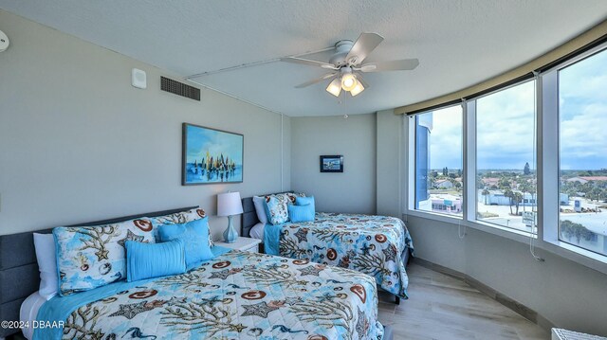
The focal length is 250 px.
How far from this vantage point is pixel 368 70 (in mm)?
2051

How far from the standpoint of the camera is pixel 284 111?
4.54 metres

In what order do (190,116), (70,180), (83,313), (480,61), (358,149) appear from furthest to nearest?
(358,149), (190,116), (480,61), (70,180), (83,313)

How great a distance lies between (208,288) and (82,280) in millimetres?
788

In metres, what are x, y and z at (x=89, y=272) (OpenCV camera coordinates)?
(-1.41, 0.67, 1.67)

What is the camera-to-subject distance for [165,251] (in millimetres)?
1898

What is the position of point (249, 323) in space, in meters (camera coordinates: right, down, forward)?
(-0.28, 0.79, 1.31)

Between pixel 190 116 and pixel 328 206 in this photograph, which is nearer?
pixel 190 116

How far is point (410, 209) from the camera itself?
4.23m

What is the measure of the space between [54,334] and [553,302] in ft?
12.4

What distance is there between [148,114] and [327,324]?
2.41 meters

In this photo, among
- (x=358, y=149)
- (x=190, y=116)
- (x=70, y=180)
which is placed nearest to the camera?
(x=70, y=180)

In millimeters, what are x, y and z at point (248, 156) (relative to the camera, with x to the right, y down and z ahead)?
(-836, -203, 3889)

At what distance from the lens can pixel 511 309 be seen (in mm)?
2689

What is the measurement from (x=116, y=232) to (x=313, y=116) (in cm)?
379

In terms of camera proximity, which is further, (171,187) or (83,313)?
(171,187)

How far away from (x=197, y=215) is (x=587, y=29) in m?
3.62

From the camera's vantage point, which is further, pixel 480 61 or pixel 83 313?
pixel 480 61

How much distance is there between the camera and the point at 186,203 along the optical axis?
2.87m

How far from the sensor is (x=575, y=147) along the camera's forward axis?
2189mm

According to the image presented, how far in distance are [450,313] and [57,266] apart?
3355 mm

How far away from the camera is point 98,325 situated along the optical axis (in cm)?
132

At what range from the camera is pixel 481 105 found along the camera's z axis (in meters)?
3.25
